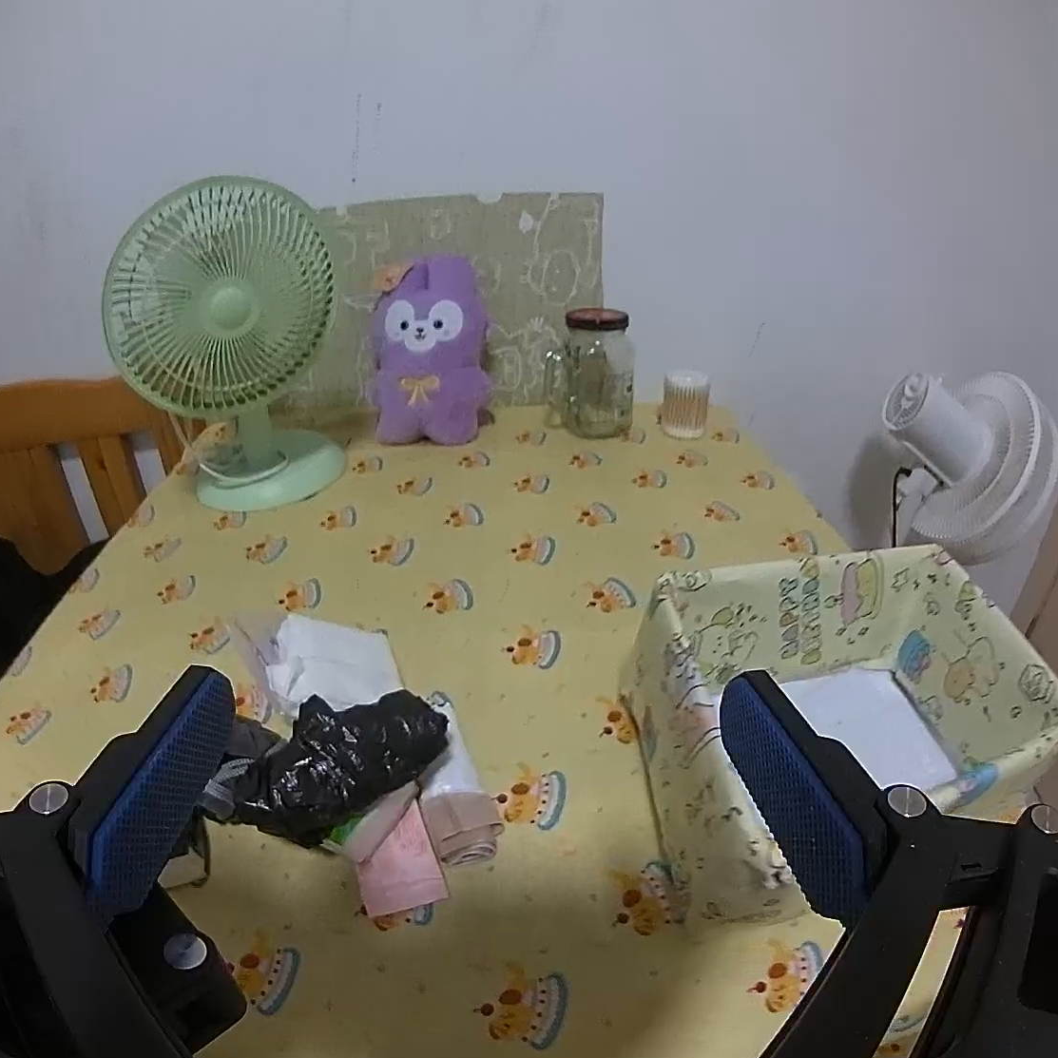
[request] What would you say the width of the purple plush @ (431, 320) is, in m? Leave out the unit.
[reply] 0.125
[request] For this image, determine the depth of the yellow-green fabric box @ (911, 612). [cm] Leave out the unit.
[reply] 28.5
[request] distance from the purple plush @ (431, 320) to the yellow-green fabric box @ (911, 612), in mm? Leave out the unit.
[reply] 549
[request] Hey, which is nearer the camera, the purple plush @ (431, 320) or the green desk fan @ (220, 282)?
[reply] green desk fan
